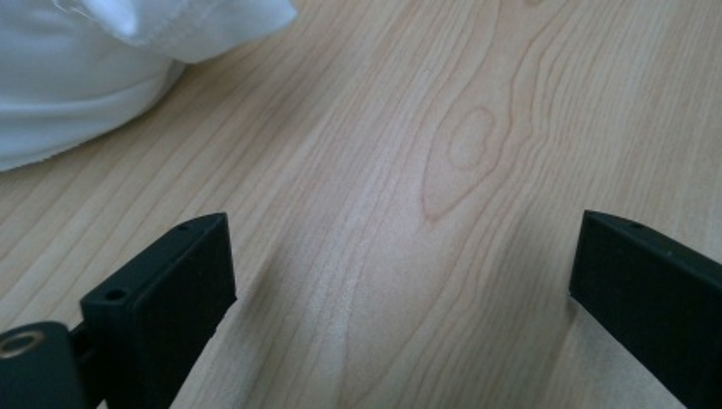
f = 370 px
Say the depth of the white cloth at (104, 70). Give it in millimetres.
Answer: Roughly 104 millimetres from the viewpoint.
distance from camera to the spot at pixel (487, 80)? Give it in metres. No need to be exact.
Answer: About 0.13 metres from the camera.
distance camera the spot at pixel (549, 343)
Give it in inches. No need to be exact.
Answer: It's about 4 inches away.
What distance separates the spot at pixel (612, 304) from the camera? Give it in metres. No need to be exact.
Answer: It's roughly 0.08 metres from the lens.
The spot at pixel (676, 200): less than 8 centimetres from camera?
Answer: No
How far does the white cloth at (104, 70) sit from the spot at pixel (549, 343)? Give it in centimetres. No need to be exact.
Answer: 14 centimetres or so.
